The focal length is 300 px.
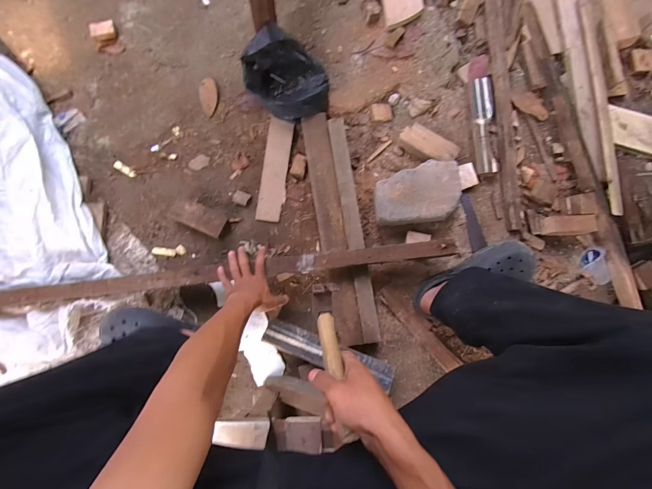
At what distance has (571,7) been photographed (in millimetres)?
744

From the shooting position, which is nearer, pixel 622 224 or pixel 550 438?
pixel 550 438

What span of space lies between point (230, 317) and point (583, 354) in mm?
419

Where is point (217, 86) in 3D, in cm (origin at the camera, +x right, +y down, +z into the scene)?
(-28.1, -41.0, 78.7)

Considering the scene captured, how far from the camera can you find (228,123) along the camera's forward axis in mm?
778

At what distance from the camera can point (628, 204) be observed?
2.394 ft

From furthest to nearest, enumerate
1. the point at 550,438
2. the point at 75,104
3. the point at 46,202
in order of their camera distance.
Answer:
the point at 75,104 > the point at 46,202 > the point at 550,438

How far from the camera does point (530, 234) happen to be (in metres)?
0.742

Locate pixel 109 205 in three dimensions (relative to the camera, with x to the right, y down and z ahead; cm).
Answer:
(-53.8, -9.6, 75.6)

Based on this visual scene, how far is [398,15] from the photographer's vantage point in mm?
775

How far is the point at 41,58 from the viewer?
0.791 m

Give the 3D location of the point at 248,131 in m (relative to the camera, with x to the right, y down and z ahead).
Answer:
(-0.200, -0.290, 0.777)

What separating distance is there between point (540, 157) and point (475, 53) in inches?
12.80

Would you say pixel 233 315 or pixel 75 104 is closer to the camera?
pixel 233 315

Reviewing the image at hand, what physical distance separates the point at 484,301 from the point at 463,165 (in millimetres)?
387

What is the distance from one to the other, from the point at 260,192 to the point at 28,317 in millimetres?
600

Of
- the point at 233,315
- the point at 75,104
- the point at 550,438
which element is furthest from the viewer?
the point at 75,104

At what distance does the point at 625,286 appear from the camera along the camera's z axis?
701mm

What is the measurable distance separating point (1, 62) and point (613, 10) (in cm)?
151.2

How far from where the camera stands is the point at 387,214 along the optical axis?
0.691 metres

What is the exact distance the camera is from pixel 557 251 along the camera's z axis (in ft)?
2.449

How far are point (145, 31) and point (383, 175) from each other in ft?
2.401
